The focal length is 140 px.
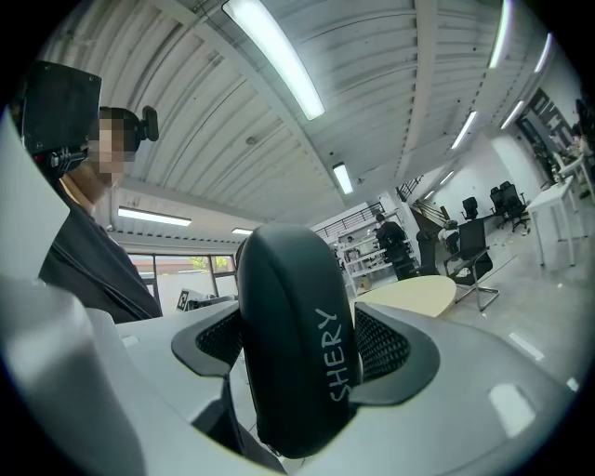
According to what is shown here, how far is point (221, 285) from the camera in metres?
4.062

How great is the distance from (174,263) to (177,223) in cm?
198.9

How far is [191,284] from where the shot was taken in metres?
3.258

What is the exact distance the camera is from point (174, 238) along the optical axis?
9.825 feet

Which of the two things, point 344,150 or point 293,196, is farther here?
point 293,196

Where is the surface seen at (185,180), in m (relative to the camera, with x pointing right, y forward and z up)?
(-1.681, 1.669, 0.804)

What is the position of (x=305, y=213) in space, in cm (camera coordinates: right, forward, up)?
(20.8, 435.9, 67.9)

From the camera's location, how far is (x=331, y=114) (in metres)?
1.478

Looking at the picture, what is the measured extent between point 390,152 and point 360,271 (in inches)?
123.80

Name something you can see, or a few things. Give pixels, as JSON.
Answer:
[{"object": "black rounded case", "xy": [293, 352]}]

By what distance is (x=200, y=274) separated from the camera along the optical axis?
360.7 centimetres

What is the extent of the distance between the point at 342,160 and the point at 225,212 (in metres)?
2.497

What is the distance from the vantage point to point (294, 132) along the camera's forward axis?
1429mm

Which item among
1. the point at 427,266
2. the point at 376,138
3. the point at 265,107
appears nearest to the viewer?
the point at 265,107

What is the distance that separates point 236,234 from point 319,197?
2.772 meters

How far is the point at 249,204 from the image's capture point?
115.74 inches

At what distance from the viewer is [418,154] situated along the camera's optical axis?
108.85 inches

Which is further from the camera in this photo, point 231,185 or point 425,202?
point 425,202
